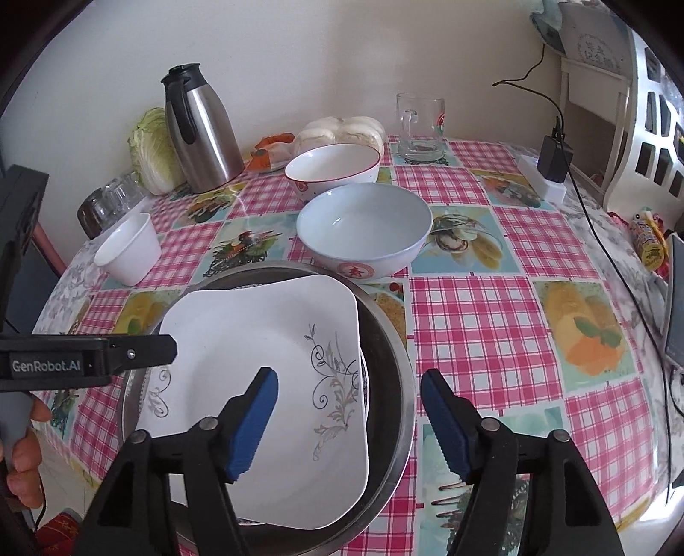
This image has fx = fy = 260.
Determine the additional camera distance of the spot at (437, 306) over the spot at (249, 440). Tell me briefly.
The spot at (437, 306) is 13.9 cm farther back.
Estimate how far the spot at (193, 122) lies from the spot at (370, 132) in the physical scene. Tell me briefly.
That's roughly 29.3 cm.
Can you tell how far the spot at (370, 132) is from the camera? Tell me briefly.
It's roughly 33.9 cm from the lens.
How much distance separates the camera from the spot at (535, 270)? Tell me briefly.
Its depth is about 22.1 cm.
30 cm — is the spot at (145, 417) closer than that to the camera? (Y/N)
Y
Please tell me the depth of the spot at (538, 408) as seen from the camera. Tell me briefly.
Somewhere near 14.4 cm.
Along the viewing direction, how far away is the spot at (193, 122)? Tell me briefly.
That's 30.1 cm.
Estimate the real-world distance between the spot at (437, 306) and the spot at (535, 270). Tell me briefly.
Around 12.5 cm, point to point.
